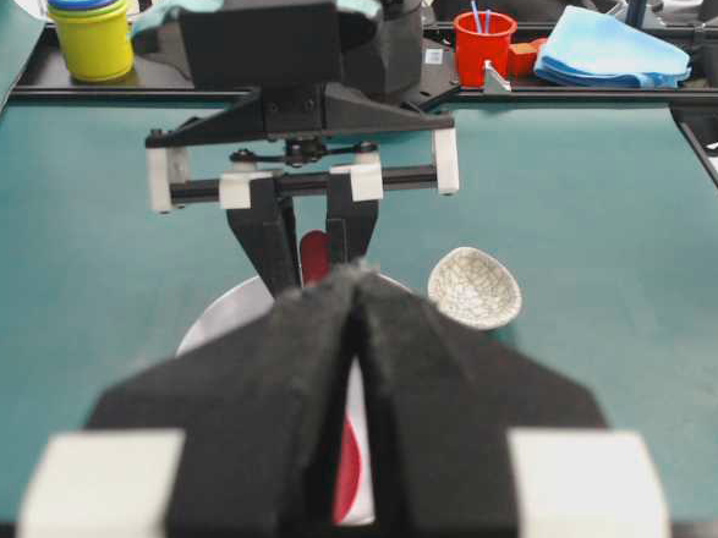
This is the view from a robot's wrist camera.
The red cup at 481,45 is how far from the camera in m? Answer: 0.830
For the yellow cup at 88,29 and the point at 96,240, how much farther from the camera is the first in m? Answer: 0.181
What's the camera depth reading for the blue cloth at 618,48 in m? Answer: 0.886
From the camera's point of view, how much farther is the point at 278,36 than the point at 262,444 in m? Answer: 0.237
Could you estimate how far the point at 559,258 is from the camera in m? Answer: 0.614
Okay, the point at 7,65 versus the point at 696,380: which one's closer to the camera? Answer: point at 696,380
The yellow cup at 88,29 from the red cup at 481,45, distance in m? Answer: 0.414
